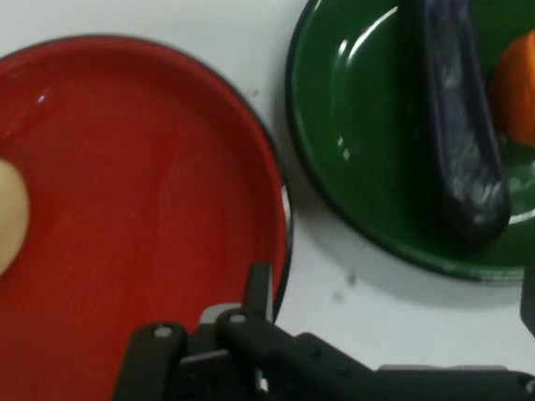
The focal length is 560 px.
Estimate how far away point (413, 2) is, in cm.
35.7
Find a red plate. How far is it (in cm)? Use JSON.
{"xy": [146, 162], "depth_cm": 34.2}
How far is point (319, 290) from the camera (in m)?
0.318
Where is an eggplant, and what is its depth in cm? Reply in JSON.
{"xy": [477, 205], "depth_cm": 28.7}
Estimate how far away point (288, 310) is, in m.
0.317
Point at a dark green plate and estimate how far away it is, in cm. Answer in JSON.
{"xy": [356, 102], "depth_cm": 34.5}
